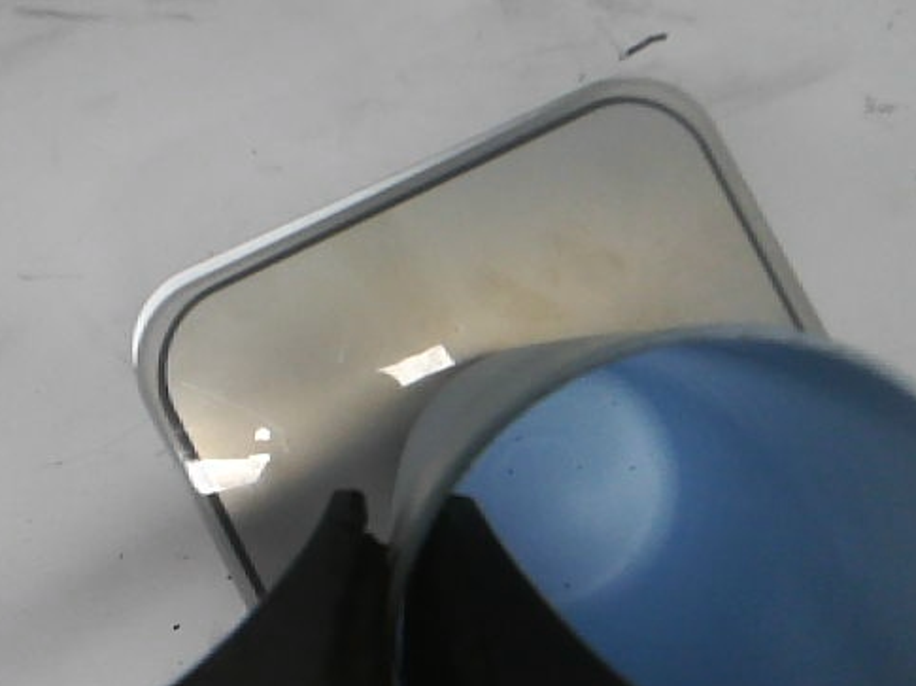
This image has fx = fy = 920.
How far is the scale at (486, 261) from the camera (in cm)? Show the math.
Physical size ≈ 14.0 cm
Edges: (175, 455), (747, 188)
Size in pixels = √((747 - 175)² + (455 - 188)²) = 631 px
Distance = focal length · physical size / size in pixels = 920 · 14.0 / 631 = 20.4 cm
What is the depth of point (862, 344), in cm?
25.1
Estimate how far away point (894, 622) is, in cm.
14.6
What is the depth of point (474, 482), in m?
0.191
